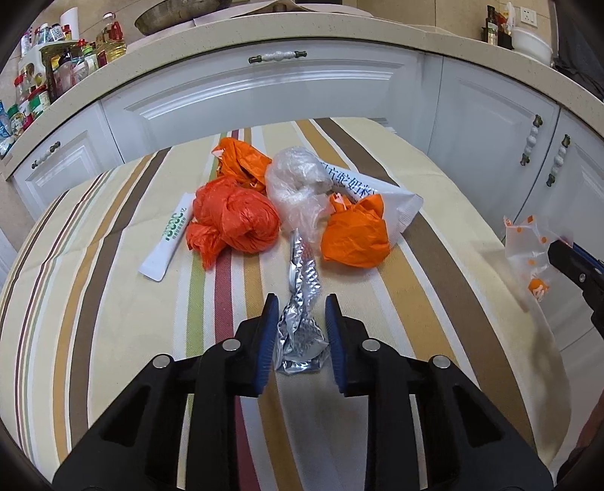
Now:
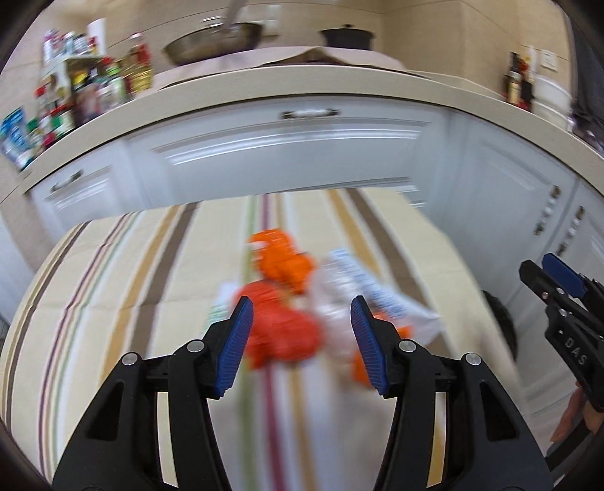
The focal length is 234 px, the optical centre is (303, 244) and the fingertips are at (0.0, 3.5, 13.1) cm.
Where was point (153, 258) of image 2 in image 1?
[124, 197]
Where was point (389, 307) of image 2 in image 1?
[357, 187]
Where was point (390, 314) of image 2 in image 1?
[360, 193]
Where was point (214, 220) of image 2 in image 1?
[184, 154]
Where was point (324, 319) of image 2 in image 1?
[286, 201]
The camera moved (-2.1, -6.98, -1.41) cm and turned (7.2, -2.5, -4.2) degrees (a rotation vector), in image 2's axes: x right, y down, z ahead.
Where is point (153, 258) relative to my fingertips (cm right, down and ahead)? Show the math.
Match in image 1: (124, 197)
Lens distortion: too large to triangulate
Estimated depth ≈ 27.7 cm
Right of the camera ≈ -20.8 cm
Down from the camera ≈ 2.1 cm
Offset = (right, down, depth) - fingertips = (-20.8, 2.1, 27.7) - (0.0, 3.5, 13.1) = (-20.8, -1.4, 14.6) cm
Between the fingers? no
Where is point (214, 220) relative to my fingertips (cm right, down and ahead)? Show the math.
Match in image 1: (184, 154)
Lens distortion: too large to triangulate
Estimated depth ≈ 34.1 cm
Right of the camera ≈ -13.7 cm
Down from the camera ≈ -3.7 cm
Offset = (right, down, depth) - fingertips = (-13.7, -3.7, 34.1) - (0.0, 3.5, 13.1) = (-13.7, -7.2, 21.0) cm
Between the fingers? no
